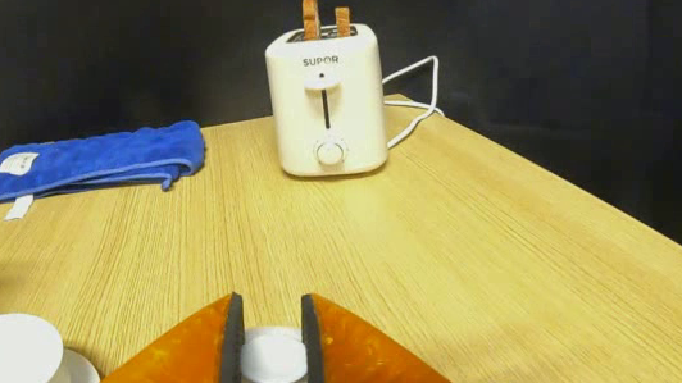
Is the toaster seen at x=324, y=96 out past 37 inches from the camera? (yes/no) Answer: No.
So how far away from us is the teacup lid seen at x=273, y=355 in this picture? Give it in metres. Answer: Somewhere near 0.129 metres.
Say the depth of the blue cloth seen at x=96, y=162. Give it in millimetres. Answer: The depth is 498 millimetres.
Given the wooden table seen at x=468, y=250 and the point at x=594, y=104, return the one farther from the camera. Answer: That's the point at x=594, y=104.
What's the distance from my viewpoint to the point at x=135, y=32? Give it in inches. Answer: Somewhere near 20.9 inches.
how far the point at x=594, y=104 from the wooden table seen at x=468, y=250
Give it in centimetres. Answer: Around 49.6 centimetres, point to point.
